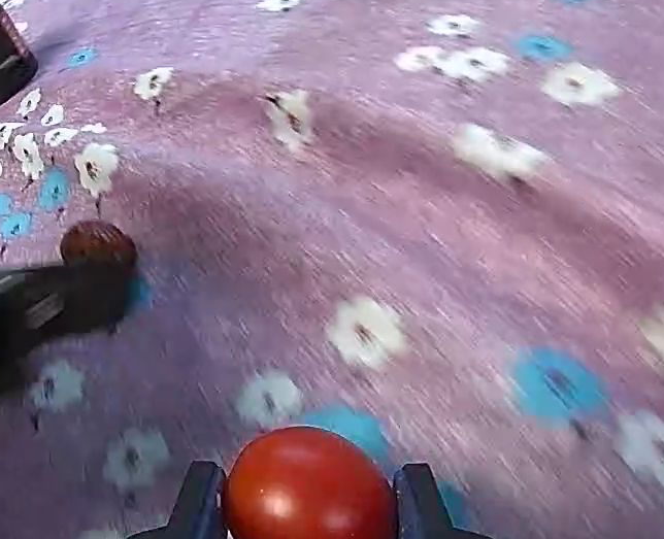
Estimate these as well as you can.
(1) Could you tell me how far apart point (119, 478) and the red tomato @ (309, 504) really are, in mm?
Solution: 82 mm.
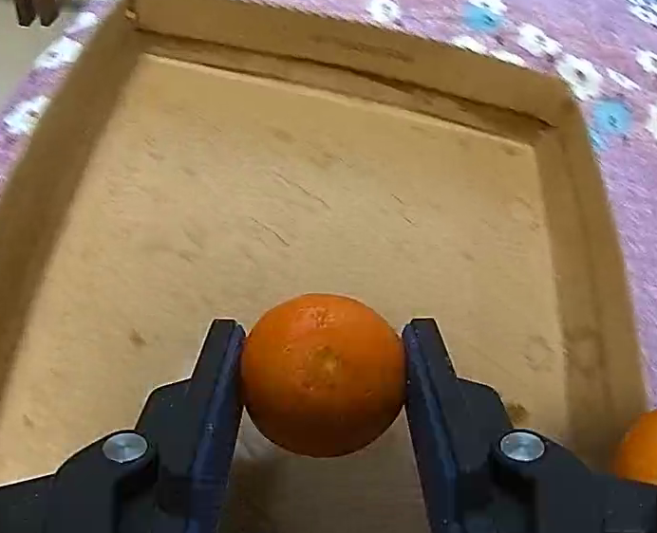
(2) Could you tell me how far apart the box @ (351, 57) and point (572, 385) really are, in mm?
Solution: 160 mm.
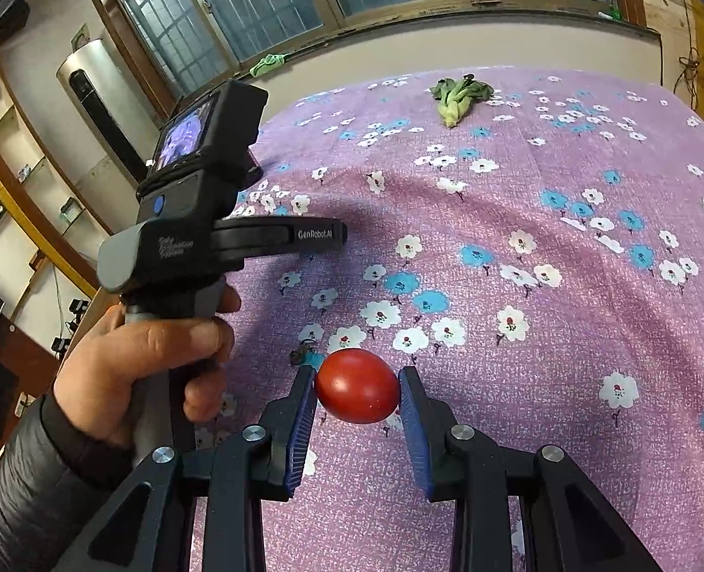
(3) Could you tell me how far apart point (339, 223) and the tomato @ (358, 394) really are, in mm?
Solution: 105 mm.
